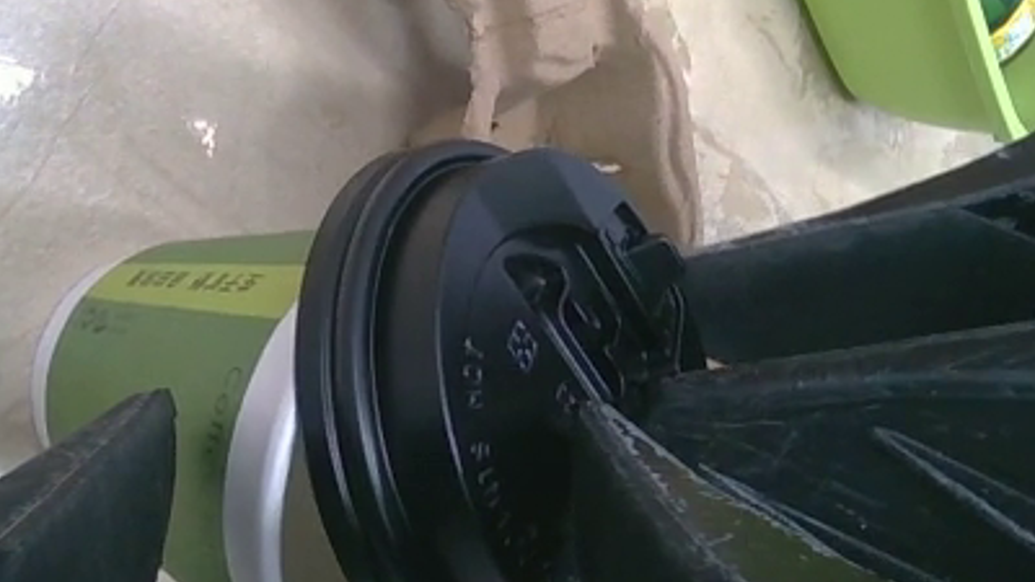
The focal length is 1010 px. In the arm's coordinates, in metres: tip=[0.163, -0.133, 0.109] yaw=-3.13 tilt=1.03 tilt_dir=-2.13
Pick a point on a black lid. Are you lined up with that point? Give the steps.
Black lid: pixel (492, 285)
Going straight down, the gripper lands at: (369, 420)
Error right in the picture ~ 0.010 m
Error up in the picture ~ 0.020 m
Picture right, in the arm's axes = (cos(yaw), sin(yaw)) = (cos(-3.13), sin(-3.13)) = (-1.000, -0.012)
Picture up, in the arm's axes = (-sin(yaw), cos(yaw)) = (0.012, -1.000)
Move = error right * picture right + error up * picture up = 0.010 * (-1.000, -0.012) + 0.020 * (0.012, -1.000) = (-0.010, -0.020) m
Target = tip + move = (0.163, -0.133) + (-0.010, -0.020) = (0.153, -0.153) m
Length of the move = sqrt((-0.010)**2 + (-0.020)**2) = 0.022 m
Lined up (within 0.02 m)? 0.022 >= 0.02, so no
